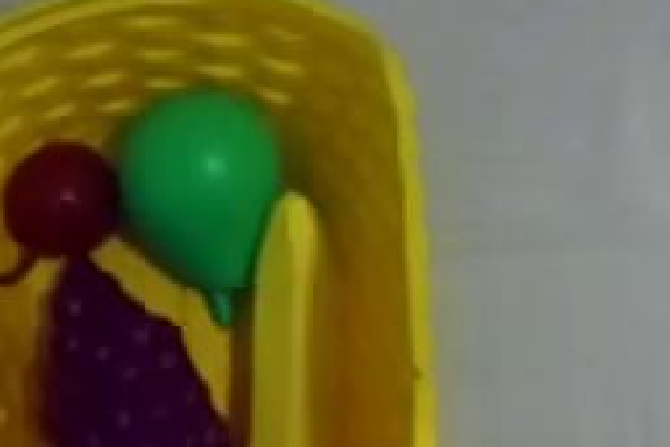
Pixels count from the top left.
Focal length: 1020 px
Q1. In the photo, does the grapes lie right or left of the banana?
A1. left

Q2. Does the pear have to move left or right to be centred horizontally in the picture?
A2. right

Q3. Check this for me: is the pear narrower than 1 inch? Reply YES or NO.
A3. NO.

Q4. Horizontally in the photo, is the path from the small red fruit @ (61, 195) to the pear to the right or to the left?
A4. right

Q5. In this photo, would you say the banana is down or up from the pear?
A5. down

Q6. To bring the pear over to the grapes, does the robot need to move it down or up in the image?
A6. down

